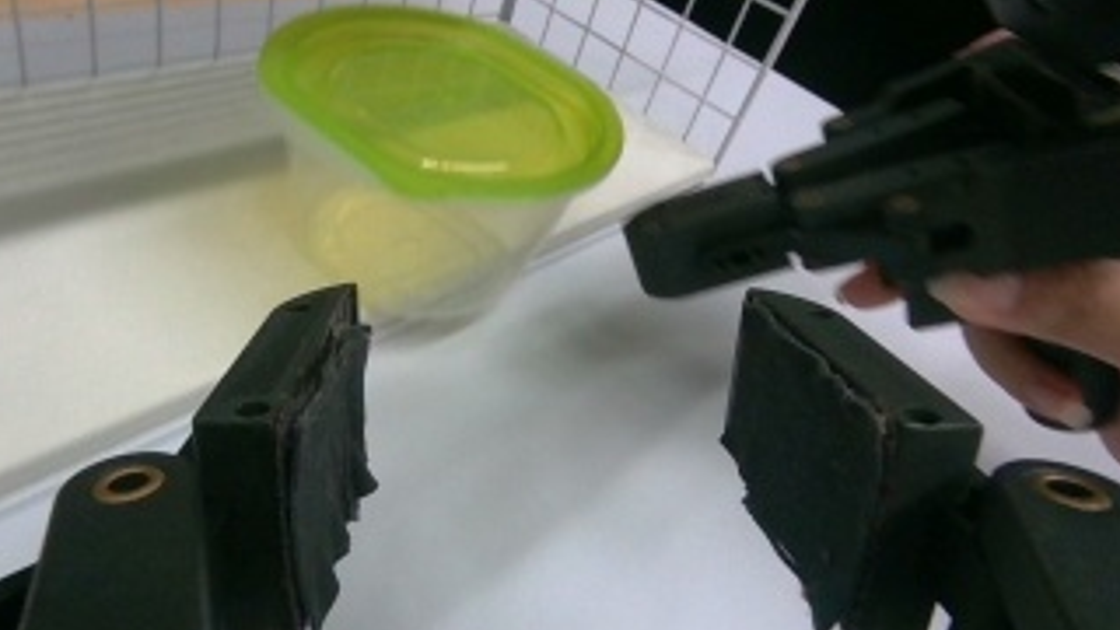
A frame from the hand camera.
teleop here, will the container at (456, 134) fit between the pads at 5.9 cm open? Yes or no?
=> No
